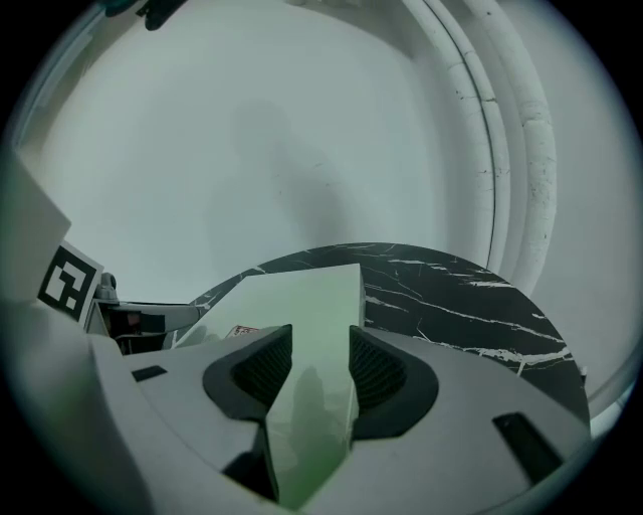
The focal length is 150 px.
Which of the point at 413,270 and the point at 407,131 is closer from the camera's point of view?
the point at 413,270

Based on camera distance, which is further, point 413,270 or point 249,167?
point 249,167

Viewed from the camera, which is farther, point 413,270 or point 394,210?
point 394,210

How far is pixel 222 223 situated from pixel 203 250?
0.136 m

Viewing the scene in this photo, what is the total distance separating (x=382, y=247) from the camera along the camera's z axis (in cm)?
40.7

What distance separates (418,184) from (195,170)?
2.886ft

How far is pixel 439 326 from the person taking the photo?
6.03 inches

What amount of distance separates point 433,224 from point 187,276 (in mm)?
1126

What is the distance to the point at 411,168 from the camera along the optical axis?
526mm

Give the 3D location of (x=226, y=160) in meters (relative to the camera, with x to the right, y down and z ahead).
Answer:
(-0.326, -0.329, 0.417)

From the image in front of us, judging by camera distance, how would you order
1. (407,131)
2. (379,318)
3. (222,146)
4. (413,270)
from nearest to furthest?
(379,318)
(413,270)
(222,146)
(407,131)

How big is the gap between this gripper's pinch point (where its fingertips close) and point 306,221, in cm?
46.4

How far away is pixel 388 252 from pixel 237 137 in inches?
23.83

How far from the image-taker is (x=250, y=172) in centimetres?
44.7

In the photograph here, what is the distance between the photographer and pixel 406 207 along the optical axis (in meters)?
0.577

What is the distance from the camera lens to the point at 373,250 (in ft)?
1.326

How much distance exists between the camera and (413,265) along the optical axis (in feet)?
0.942

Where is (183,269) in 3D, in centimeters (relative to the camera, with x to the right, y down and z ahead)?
(-56.8, 5.1, 49.3)

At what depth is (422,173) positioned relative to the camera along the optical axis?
1.771 feet

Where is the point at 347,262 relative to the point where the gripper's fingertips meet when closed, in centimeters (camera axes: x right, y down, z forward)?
(7.3, -3.9, 28.1)

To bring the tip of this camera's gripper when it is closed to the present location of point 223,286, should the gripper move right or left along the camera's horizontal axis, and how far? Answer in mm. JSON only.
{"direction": "left", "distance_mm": 313}

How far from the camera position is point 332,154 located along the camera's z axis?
471 mm

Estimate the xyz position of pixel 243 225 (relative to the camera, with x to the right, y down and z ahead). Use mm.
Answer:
(-278, -109, 498)

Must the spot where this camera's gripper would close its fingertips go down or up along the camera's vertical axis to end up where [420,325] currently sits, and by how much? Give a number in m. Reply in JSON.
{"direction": "down", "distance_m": 0.036}

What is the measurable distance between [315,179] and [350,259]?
0.304 meters

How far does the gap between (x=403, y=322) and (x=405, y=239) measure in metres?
0.541

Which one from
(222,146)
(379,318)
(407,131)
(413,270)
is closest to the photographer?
(379,318)
